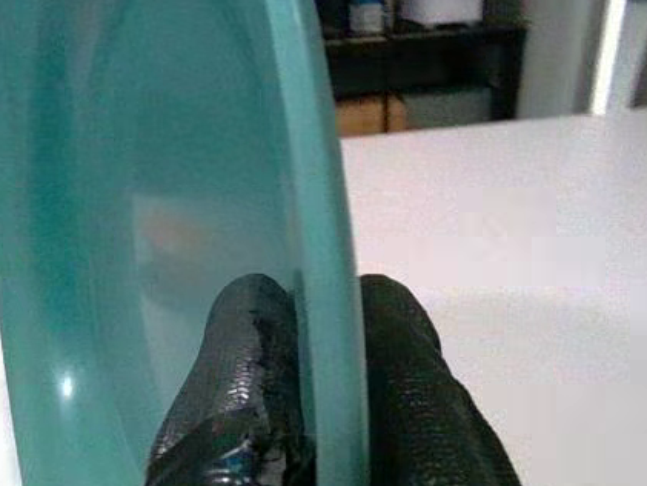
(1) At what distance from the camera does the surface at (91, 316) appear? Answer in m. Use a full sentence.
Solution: The surface at (91, 316) has a depth from the camera of 0.199 m.
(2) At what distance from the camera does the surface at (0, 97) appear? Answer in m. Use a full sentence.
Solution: The surface at (0, 97) has a depth from the camera of 0.171 m.
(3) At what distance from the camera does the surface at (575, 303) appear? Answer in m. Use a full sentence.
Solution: The surface at (575, 303) has a depth from the camera of 0.448 m.
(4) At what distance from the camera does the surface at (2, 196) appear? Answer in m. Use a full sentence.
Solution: The surface at (2, 196) has a depth from the camera of 0.186 m.
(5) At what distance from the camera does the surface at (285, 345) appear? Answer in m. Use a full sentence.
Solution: The surface at (285, 345) has a depth from the camera of 0.073 m.
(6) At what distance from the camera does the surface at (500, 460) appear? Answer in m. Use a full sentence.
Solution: The surface at (500, 460) has a depth from the camera of 0.066 m.
